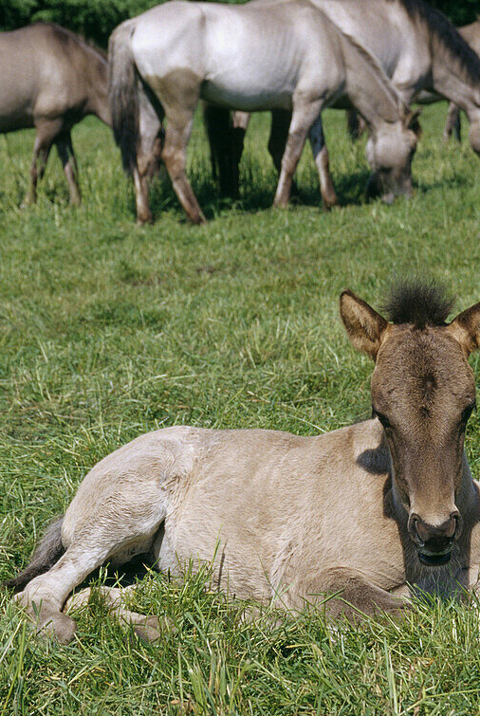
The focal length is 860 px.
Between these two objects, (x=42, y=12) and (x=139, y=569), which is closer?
(x=139, y=569)

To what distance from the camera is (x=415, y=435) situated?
262 cm

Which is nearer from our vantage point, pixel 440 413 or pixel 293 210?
pixel 440 413

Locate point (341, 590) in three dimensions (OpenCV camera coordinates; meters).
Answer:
(0.34, 0.78, 2.91)

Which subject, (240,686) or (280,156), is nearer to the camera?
(240,686)

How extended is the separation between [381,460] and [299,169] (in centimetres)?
932

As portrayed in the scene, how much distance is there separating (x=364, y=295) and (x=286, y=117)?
221 inches

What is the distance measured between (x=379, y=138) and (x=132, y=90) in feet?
9.93

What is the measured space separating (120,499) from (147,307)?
3248mm

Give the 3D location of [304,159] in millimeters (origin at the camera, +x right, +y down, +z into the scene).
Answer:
(925, -2866, 12229)

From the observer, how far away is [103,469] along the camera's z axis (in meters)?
3.59

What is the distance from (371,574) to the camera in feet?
9.85

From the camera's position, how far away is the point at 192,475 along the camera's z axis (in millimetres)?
3533

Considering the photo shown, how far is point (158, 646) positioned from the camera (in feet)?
9.01

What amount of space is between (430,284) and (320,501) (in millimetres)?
925

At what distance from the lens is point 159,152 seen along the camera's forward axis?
1006cm

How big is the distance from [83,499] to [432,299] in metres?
1.59

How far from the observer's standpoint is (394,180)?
10152 millimetres

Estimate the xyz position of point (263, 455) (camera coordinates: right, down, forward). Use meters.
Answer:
(0.10, 0.40, 3.54)

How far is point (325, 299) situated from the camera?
6321 mm

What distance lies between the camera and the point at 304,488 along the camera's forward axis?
10.9 feet

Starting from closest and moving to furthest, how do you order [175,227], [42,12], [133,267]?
[133,267] → [175,227] → [42,12]

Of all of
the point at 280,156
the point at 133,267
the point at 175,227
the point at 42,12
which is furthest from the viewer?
the point at 42,12
